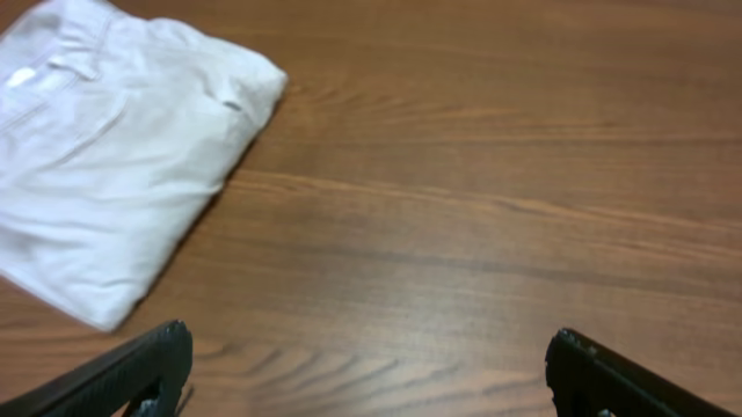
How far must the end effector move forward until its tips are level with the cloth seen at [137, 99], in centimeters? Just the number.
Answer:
28.2
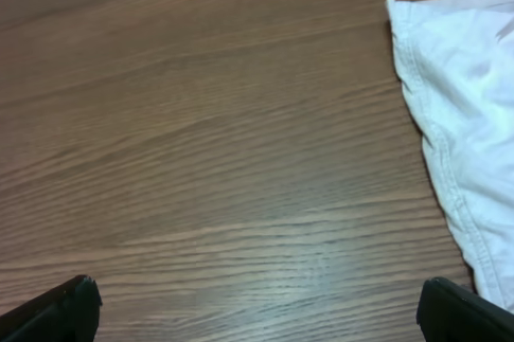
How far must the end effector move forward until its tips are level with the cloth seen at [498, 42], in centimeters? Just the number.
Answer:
28.6
